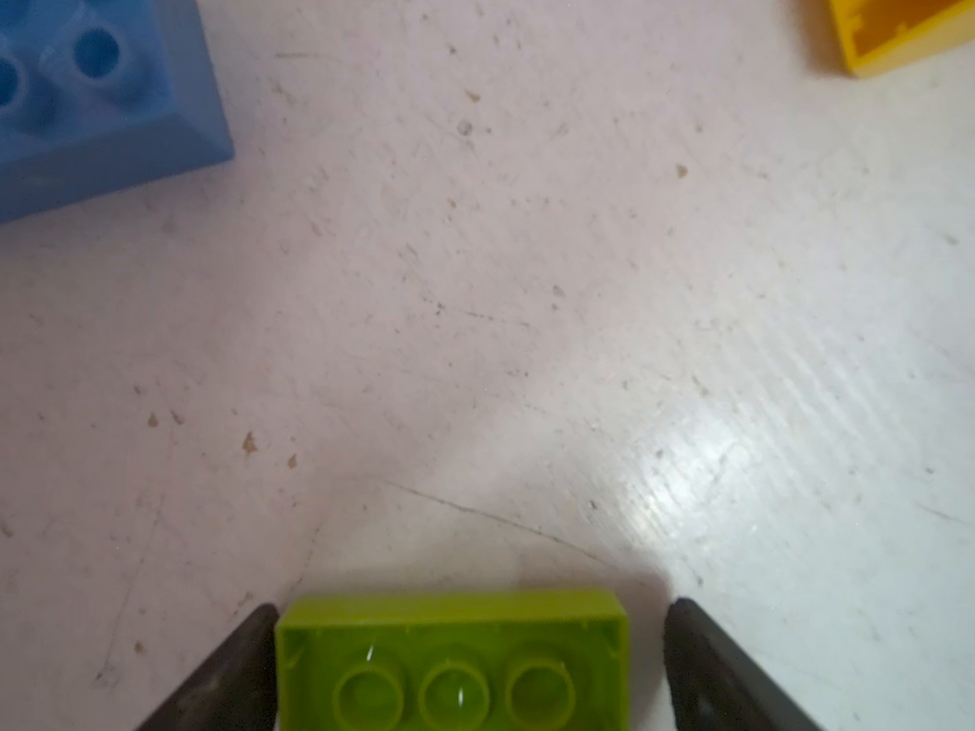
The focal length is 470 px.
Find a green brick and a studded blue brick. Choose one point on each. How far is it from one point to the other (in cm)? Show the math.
Green brick: at (434, 691), depth ≈ 8.9 cm
Studded blue brick: at (5, 90), depth ≈ 7.6 cm
Offset across the image ≈ 12.2 cm
Depth offset = 8.9 − 7.6 = 1.3 cm
Straight-line distance = √(offset across the image² + depth offset²) = √(12.2² + 1.3²) = 12.3 cm
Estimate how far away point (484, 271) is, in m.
0.10
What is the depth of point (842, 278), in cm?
9.6
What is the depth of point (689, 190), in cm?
9.6
